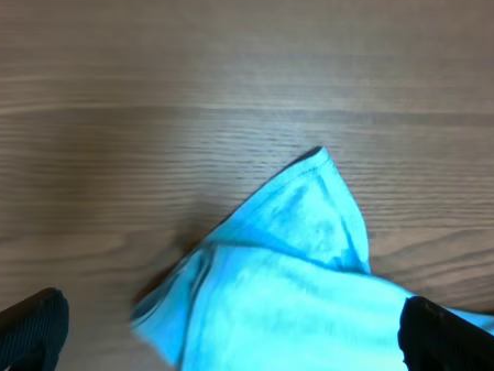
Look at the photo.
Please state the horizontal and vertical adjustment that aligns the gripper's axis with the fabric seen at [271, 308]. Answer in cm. 2.7 to the right, 13.3 down
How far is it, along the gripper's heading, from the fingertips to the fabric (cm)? 13.1
